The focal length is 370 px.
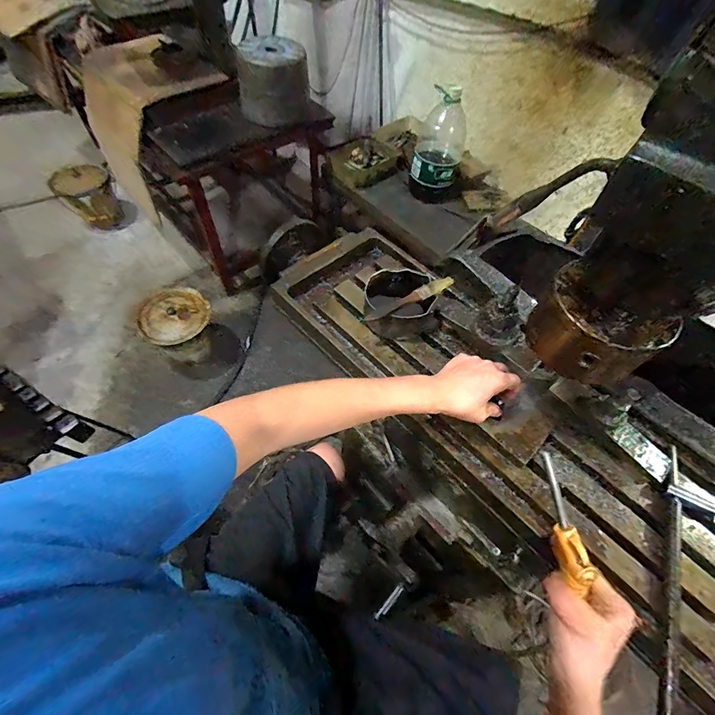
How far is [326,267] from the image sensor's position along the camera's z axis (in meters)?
0.67

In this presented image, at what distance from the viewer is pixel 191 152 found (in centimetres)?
125.5

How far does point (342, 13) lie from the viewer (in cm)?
162.7

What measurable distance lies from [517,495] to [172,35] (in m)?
1.91

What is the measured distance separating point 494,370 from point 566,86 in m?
1.42

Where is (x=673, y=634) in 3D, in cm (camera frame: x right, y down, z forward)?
(33.3, 29.2, 38.9)

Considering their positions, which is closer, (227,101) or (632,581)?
(632,581)

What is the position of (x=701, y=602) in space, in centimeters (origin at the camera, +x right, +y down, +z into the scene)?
(39.1, 27.9, 41.9)

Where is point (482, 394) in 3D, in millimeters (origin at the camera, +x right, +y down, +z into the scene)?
(147, 43, 435)

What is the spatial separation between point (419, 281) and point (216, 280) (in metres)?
1.40

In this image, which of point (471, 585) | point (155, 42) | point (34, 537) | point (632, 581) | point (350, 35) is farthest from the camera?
point (350, 35)

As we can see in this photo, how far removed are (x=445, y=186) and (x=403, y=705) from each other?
149.7 centimetres

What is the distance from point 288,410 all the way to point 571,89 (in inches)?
62.91

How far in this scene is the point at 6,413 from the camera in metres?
0.68

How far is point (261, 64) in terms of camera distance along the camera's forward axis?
1.22 m

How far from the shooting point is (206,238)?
1.89 m

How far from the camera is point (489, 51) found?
1.41 meters

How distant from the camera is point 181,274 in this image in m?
1.71

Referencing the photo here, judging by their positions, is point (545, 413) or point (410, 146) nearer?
point (545, 413)

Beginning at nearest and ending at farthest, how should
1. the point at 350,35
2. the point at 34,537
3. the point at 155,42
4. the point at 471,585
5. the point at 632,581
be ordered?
1. the point at 34,537
2. the point at 632,581
3. the point at 471,585
4. the point at 155,42
5. the point at 350,35

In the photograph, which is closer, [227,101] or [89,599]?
[89,599]

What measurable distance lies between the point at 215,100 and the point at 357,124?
89.5 cm

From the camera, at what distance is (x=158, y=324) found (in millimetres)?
1319
